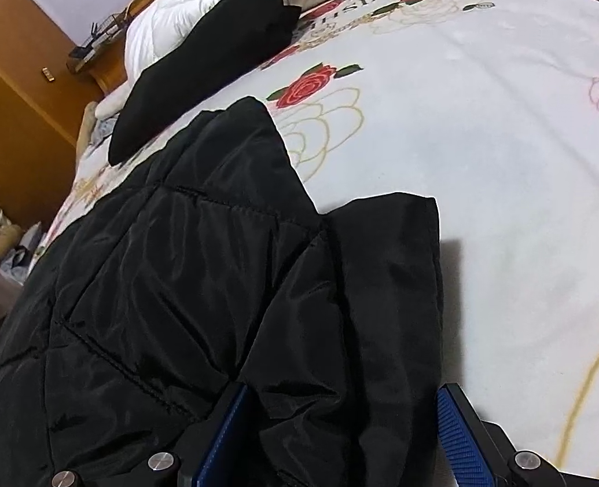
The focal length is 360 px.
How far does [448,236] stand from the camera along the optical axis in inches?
6.61

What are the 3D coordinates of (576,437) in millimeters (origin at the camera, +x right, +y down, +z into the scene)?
(93, 62, 79)

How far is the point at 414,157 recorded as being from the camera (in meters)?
0.22

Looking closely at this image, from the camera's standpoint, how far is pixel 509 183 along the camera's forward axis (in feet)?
0.55

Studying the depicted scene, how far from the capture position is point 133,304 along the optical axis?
119mm

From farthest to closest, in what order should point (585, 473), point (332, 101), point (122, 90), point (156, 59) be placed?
point (122, 90), point (156, 59), point (332, 101), point (585, 473)

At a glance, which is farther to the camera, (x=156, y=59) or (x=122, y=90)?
(x=122, y=90)

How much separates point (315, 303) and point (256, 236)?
3.2 centimetres

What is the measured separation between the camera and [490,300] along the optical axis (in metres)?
0.13

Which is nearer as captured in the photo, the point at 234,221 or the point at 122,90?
the point at 234,221

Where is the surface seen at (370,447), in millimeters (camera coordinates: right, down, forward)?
(21, 62, 93)

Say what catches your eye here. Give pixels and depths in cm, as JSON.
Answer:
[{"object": "black pillow", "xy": [211, 63], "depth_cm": 64.2}, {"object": "white rose-print bedspread", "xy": [547, 190], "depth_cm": 15.1}, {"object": "large black padded jacket", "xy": [182, 283], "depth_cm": 12.0}]

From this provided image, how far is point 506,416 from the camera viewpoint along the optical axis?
0.10 metres

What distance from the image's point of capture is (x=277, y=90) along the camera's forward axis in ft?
1.54

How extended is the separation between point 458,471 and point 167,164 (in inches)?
6.40

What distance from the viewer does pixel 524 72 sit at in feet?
0.74

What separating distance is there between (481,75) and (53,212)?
179.9 centimetres

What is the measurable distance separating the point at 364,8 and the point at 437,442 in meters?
0.71
